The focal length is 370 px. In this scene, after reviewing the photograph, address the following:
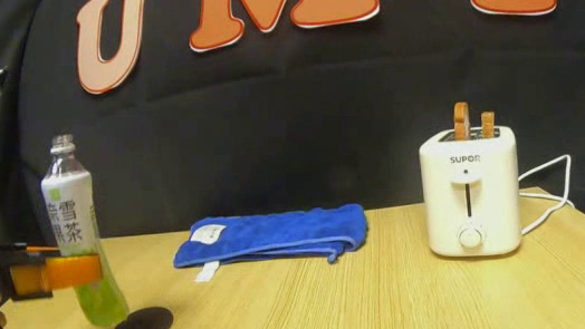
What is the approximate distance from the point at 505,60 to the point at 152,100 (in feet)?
2.253

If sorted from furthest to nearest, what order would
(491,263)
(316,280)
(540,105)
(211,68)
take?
(211,68)
(540,105)
(316,280)
(491,263)

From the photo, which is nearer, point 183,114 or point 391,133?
point 391,133

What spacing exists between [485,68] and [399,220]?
34.3 centimetres

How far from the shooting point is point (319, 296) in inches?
15.48

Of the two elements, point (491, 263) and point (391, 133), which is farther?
point (391, 133)

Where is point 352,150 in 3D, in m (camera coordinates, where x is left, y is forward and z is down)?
(-0.108, 0.647, -0.030)

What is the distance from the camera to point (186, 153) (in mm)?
725

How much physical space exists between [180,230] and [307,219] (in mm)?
339

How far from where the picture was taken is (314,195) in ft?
2.267

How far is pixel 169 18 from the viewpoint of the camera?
65.4cm

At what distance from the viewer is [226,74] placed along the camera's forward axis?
2.186ft

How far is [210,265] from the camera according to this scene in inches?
21.69

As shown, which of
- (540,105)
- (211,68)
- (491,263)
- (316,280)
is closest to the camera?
(491,263)

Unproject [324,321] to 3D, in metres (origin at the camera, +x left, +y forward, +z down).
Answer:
(-0.021, 0.337, 0.179)

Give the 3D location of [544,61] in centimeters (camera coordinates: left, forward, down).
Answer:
(-42.5, 50.2, -22.6)

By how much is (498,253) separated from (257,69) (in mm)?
533

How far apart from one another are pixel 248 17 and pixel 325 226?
45.1cm

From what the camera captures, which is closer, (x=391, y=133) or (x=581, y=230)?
(x=581, y=230)

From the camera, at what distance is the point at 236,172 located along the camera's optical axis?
71.6cm

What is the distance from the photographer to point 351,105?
2.049 ft

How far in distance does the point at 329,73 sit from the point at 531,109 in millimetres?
376

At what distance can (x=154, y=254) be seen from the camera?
0.653 meters
